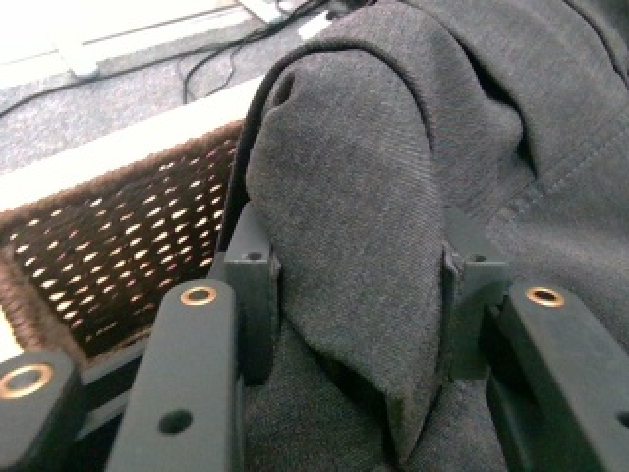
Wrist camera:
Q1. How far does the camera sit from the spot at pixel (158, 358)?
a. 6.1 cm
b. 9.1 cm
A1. a

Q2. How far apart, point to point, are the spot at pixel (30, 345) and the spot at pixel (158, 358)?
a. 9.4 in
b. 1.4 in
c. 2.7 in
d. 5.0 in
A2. d

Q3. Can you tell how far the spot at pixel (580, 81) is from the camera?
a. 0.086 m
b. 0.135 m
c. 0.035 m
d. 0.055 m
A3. b

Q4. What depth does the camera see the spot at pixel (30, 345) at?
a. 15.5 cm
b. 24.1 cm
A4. a

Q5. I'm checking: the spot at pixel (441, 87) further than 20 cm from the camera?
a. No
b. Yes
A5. a

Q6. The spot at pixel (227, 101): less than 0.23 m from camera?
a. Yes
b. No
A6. b

